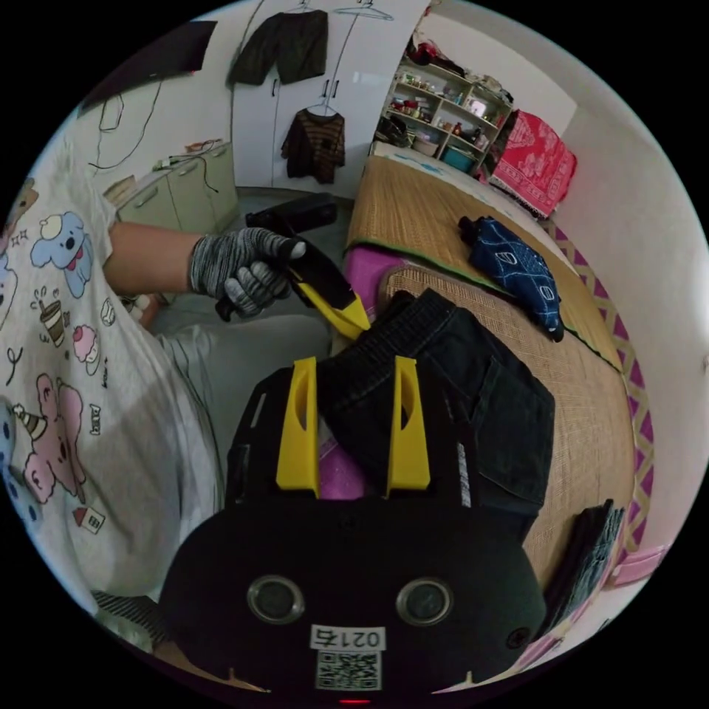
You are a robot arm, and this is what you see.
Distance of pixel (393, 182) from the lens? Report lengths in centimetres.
Roughly 60.8cm
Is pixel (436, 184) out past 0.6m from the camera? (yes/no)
Yes
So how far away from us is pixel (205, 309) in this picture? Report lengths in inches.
Roughly 44.3in
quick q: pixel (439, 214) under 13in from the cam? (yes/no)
No
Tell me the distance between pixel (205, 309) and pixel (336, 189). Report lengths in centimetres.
Roughly 169.9cm
